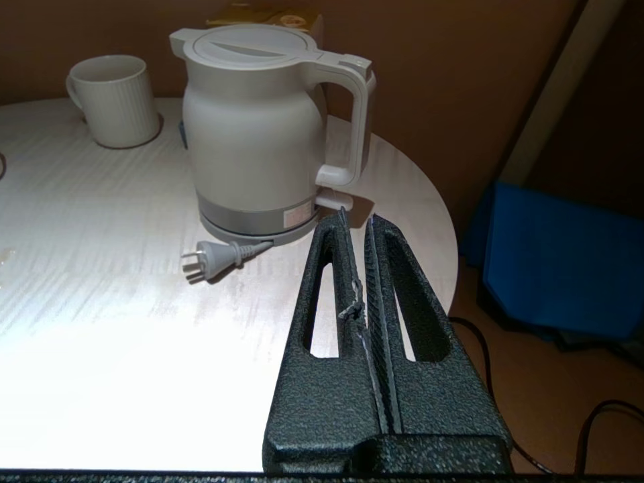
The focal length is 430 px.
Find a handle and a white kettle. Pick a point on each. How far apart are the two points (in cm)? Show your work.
Handle: at (339, 69), depth ~ 34.6 cm
White kettle: at (259, 68), depth ~ 33.3 cm
Offset in the image plane ~ 6.3 cm
Depth offset = 34.6 - 33.3 = 1.3 cm
Straight-line distance = sqrt(offset in the image plane**2 + depth offset**2) = sqrt(6.3**2 + 1.3**2) = 6.4 cm
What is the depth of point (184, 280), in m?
0.417
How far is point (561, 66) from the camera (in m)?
0.656
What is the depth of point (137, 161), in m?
0.563
